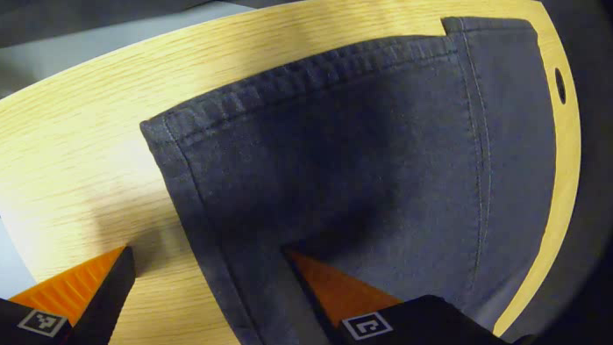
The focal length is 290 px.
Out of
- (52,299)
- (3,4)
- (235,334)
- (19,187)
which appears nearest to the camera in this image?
(52,299)

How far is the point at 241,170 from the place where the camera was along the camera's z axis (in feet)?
0.41

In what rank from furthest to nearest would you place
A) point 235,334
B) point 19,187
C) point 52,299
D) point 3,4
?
point 3,4 → point 235,334 → point 19,187 → point 52,299

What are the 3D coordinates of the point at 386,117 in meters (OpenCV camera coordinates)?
(0.043, -0.031, 0.142)

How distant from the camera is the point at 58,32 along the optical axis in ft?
1.56

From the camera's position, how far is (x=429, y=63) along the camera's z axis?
147mm

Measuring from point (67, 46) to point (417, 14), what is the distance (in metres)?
0.96

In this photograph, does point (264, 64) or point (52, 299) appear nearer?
point (52, 299)

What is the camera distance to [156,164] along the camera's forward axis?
11.4cm

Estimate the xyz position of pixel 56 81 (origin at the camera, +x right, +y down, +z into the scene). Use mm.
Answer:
(-116, -49, 87)

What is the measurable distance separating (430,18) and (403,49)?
2.04 inches

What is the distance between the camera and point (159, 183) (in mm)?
117

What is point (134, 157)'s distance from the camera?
0.362 ft

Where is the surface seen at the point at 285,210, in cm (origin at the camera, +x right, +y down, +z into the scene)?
(-0.9, 2.0, 13.4)

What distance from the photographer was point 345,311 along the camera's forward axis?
0.309 ft

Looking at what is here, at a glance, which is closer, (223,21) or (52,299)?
(52,299)

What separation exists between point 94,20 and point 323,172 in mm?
826

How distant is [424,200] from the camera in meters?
0.16

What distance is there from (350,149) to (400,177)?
0.04m

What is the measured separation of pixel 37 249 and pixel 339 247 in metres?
0.17

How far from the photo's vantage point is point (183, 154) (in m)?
0.12

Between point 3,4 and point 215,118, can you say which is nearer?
point 215,118

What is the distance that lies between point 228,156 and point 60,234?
0.347ft
